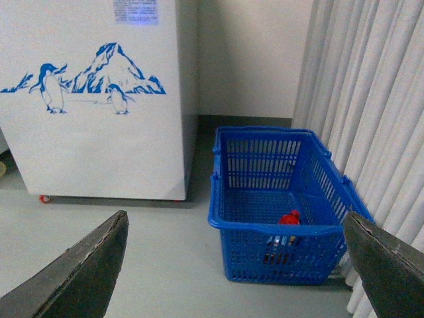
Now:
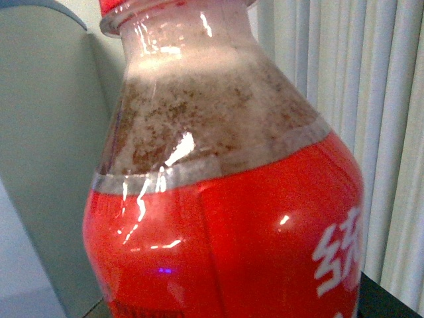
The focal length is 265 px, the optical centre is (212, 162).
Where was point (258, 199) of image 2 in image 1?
out of view
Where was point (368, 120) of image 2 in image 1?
out of view
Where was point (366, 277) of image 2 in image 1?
on the gripper
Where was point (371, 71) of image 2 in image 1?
out of view
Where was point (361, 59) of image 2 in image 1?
out of view
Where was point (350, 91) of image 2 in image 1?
out of view
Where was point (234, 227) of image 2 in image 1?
out of view
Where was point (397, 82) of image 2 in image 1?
out of view
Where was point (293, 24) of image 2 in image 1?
out of view
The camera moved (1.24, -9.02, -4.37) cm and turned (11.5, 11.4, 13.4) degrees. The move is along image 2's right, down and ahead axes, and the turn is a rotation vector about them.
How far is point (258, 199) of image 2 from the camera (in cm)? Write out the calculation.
In image 1: out of view, so can't triangulate
Depth by eye ≈ 7.9 cm
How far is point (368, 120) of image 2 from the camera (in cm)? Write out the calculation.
In image 1: out of view, so can't triangulate
Depth by eye ≈ 38.3 cm
